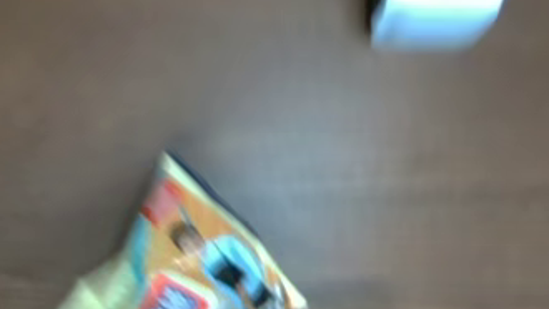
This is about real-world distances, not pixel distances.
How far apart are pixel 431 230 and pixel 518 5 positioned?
0.204 m

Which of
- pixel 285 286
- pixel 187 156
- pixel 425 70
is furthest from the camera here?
pixel 425 70

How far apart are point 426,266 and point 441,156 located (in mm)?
90

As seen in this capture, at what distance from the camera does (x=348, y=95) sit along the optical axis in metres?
0.439

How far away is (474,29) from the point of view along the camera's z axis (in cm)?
42.6

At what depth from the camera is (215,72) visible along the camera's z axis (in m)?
0.425

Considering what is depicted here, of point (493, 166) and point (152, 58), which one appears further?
point (493, 166)

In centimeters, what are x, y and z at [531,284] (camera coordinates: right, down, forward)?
(21.4, 10.9, 44.6)

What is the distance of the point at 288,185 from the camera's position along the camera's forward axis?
0.423m

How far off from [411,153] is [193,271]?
200 millimetres

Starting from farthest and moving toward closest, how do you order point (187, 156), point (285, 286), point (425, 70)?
point (425, 70) > point (187, 156) > point (285, 286)

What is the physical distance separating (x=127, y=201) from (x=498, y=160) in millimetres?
302

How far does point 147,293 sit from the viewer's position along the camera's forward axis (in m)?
0.364

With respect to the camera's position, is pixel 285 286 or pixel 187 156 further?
pixel 187 156

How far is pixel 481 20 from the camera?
0.413 meters

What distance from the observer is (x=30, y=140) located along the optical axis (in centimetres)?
39.8

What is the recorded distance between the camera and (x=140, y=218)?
379 millimetres

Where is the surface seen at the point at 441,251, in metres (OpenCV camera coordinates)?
(0.136, 0.079, 0.437)

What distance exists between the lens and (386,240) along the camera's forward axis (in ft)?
1.414

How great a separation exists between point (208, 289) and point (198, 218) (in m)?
0.050

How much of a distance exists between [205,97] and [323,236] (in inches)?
5.61

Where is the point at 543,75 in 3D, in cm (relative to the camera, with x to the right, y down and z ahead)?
(22.6, -6.6, 46.6)

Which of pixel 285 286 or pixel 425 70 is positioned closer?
pixel 285 286
